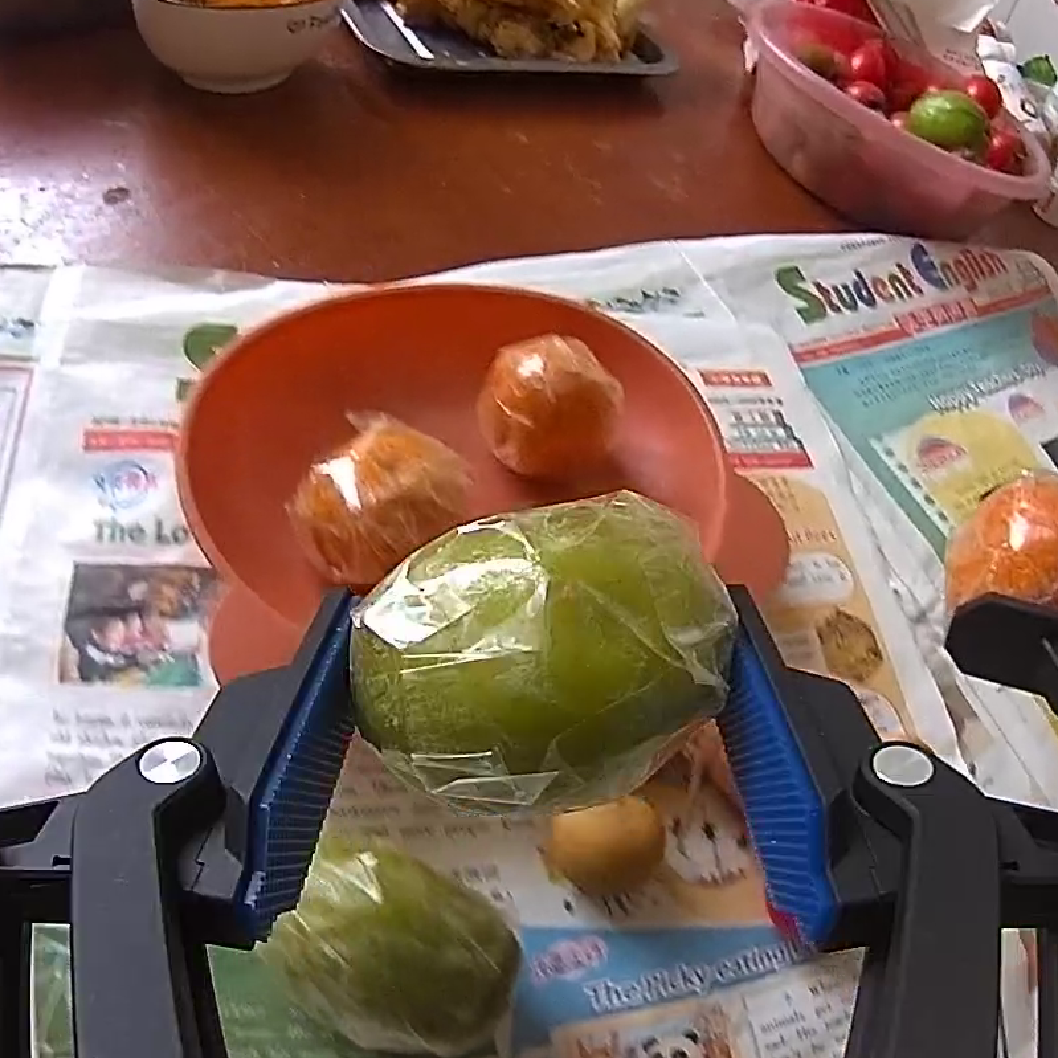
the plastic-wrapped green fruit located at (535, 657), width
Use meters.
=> 0.051 meters
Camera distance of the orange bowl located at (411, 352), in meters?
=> 0.260 meters
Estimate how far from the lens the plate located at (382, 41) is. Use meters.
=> 0.405 meters
